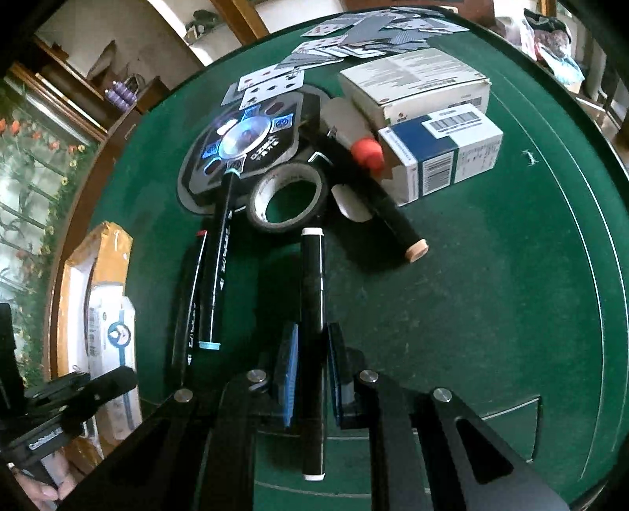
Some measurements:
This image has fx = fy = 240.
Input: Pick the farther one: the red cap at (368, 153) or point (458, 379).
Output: It's the red cap at (368, 153).
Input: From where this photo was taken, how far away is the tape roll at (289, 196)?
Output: The depth is 17.4 cm.
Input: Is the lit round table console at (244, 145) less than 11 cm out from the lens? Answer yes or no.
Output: No
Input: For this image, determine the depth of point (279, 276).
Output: Its depth is about 15.5 cm.
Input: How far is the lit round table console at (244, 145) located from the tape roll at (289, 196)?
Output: approx 9.6 cm
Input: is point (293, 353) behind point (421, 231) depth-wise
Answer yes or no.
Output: No
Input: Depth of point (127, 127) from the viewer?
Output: It's about 91.5 cm away.
